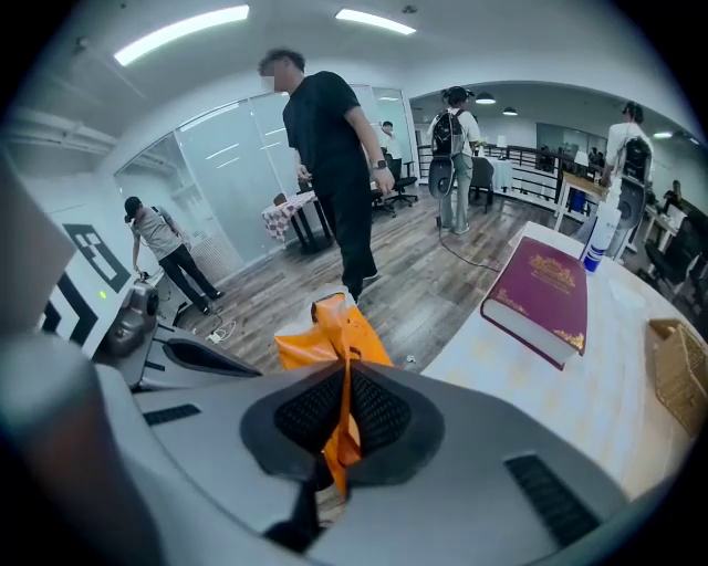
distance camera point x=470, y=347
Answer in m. 0.21
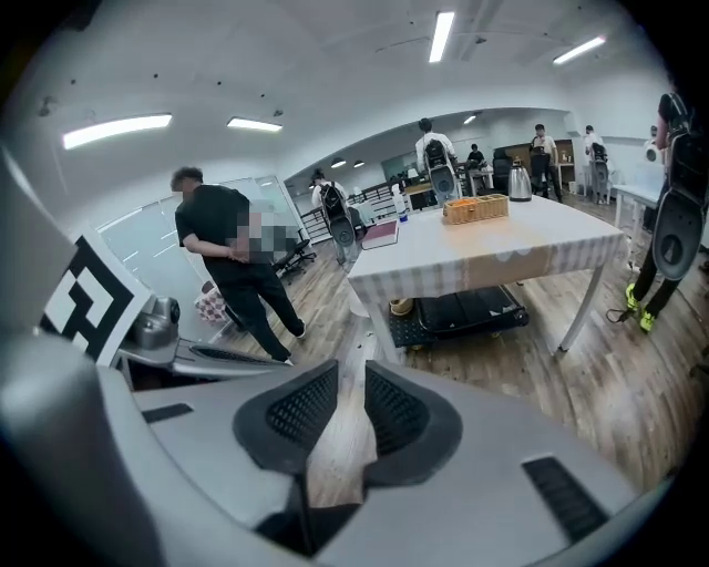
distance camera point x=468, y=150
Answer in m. 3.46
